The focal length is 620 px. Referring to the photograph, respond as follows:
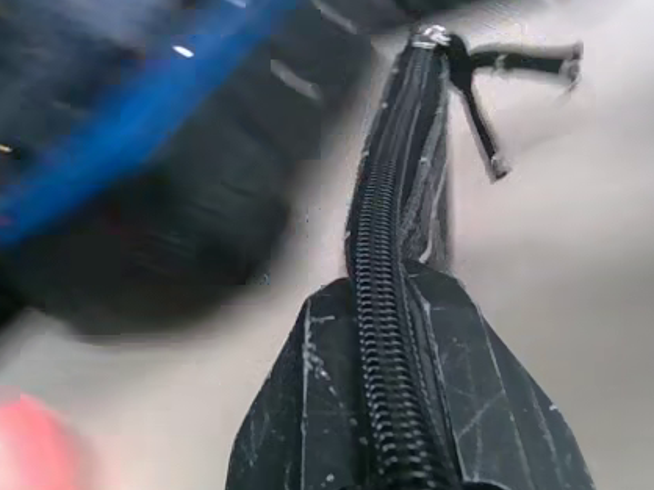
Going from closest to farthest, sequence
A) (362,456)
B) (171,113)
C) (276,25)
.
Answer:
(362,456) < (171,113) < (276,25)

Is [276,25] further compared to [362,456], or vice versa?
[276,25]

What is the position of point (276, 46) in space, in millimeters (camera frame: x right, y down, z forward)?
(-33, -129, 404)

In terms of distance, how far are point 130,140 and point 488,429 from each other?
284 mm

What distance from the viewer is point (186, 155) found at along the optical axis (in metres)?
0.33

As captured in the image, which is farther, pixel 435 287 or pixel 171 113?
pixel 171 113

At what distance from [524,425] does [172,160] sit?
0.28 m

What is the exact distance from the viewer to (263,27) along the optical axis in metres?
0.40

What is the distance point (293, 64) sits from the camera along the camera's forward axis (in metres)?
0.41

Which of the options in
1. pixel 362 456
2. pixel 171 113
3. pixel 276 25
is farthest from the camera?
pixel 276 25

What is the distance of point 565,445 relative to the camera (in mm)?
62

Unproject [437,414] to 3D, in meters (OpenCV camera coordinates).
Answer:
(0.011, 0.017, 0.062)

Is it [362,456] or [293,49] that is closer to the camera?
[362,456]

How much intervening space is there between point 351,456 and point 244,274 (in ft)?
0.99

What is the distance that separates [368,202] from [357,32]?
0.43 metres

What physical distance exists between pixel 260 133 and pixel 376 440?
326 mm

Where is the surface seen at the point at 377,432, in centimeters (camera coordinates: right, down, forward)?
(0.5, 1.8, 6.0)

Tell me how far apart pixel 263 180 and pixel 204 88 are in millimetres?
61

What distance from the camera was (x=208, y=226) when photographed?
33.4cm

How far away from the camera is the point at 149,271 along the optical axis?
1.143ft

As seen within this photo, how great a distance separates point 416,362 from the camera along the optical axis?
66 millimetres

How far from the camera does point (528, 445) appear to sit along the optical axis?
0.06 metres

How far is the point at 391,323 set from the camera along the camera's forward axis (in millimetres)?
69
